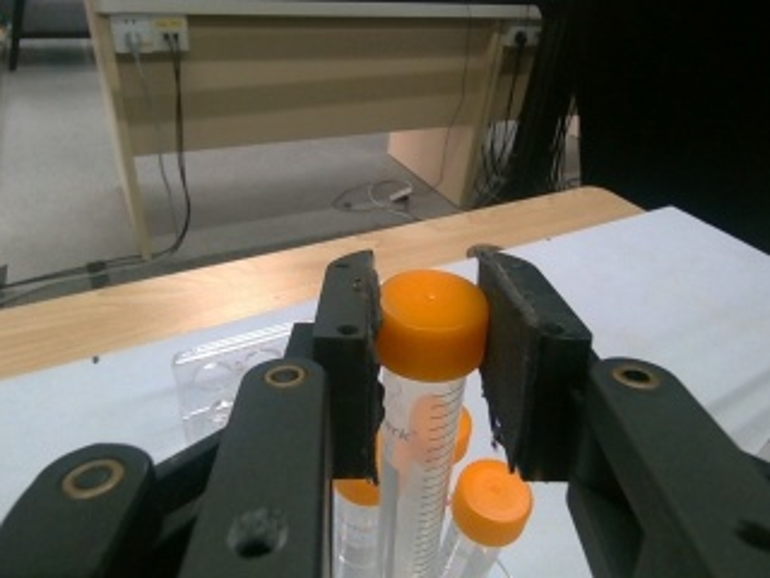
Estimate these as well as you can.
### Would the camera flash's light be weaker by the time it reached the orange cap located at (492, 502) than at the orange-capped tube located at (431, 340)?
yes

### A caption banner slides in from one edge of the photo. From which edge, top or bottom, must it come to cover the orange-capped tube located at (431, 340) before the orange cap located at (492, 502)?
top

